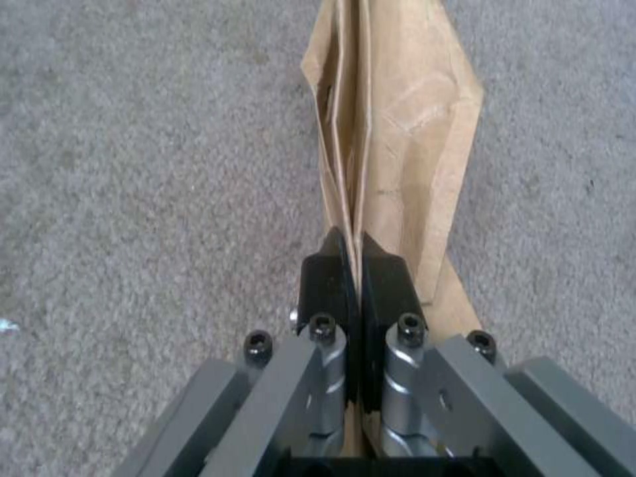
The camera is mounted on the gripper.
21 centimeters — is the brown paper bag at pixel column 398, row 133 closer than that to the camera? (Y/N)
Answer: Y
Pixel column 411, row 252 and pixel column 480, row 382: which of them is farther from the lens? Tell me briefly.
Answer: Pixel column 411, row 252.
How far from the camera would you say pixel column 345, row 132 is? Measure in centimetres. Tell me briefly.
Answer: Roughly 14.7 centimeters.
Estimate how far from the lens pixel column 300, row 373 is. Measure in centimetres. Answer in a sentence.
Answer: Its depth is about 7.7 centimeters.
